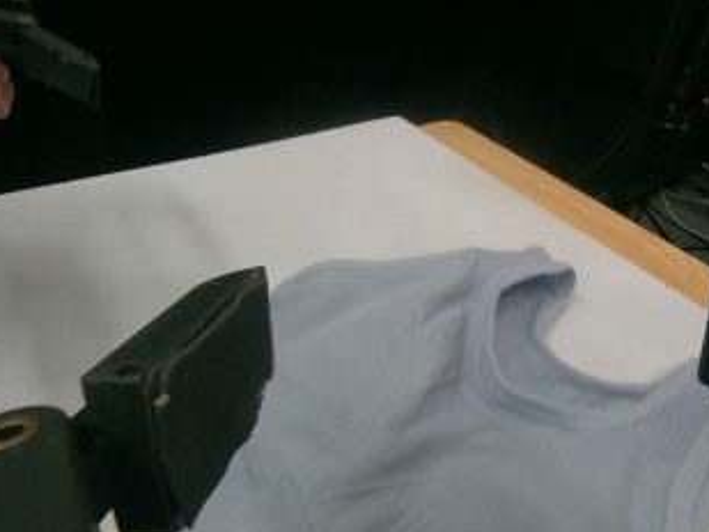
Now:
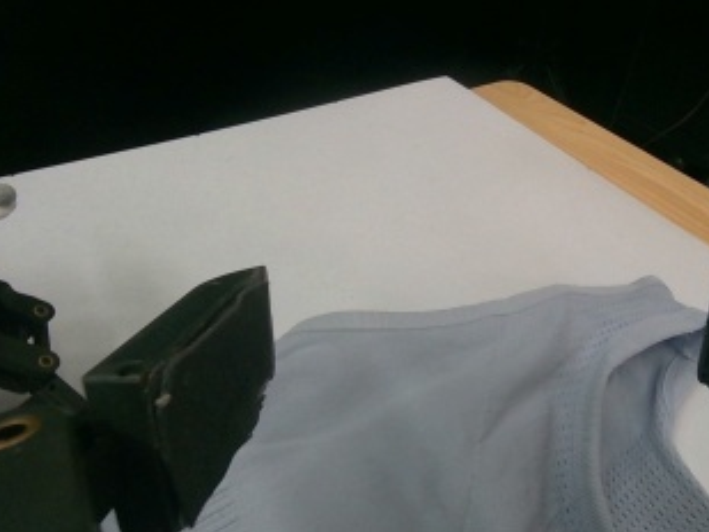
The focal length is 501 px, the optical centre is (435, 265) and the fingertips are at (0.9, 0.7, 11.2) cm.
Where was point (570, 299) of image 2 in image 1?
[479, 254]
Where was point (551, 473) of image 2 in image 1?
[465, 350]
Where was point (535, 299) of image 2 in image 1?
[457, 253]
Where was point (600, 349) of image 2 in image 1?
[496, 280]
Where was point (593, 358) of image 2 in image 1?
[492, 285]
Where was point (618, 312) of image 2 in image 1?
[510, 262]
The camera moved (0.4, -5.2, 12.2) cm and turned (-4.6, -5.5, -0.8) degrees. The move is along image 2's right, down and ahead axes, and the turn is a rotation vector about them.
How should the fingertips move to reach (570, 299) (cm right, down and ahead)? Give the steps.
Match in image 1: (479, 254)
Lens distortion: small
Without the rotation = (479, 254) rotated by (4.6, 5.5, 0.8) degrees = (529, 214)
Parallax in y = 214 - 299 = -85 px
Pixels from centre = 214 - 265 = -51 px
Depth = (focal length * move down - pixels from centre * move ahead) / parallax = (501 * (-5.2) - (-51) * 12.2) / (-85) = (-2605.2 - (-622.2)) / (-85) = -1983 / (-85) = 23.3 cm
Right of the camera = (x - centre x) * depth / focal length = (570 - 435) * 23.3 / 501 = 6.3 cm
Down from the camera = (y - centre y) * depth / focal length = (299 - 265) * 23.3 / 501 = 1.6 cm
Offset = (right, down, depth) - fingertips = (6.3, 1.6, 23.3) - (0.9, 0.7, 11.2) = (5.4, 0.9, 12.1) cm
Would closing now pinch that exact spot? no
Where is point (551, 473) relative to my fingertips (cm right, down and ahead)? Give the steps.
Match in image 1: (465, 350)
Lens distortion: small
Without the rotation = (465, 350) rotated by (4.6, 5.5, 0.8) degrees = (512, 310)
Parallax in y = 310 - 473 = -163 px
Pixels from centre = 310 - 265 = 45 px
Depth = (focal length * move down - pixels from centre * move ahead) / parallax = (501 * (-5.2) - 45 * 12.2) / (-163) = (-2605.2 - 549) / (-163) = -3154.2 / (-163) = 19.4 cm
Right of the camera = (x - centre x) * depth / focal length = (551 - 435) * 19.4 / 501 = 4.5 cm
Down from the camera = (y - centre y) * depth / focal length = (473 - 265) * 19.4 / 501 = 8.1 cm
Offset = (right, down, depth) - fingertips = (4.5, 8.1, 19.4) - (0.9, 0.7, 11.2) = (3.6, 7.4, 8.2) cm
Would closing now pinch that exact spot? no
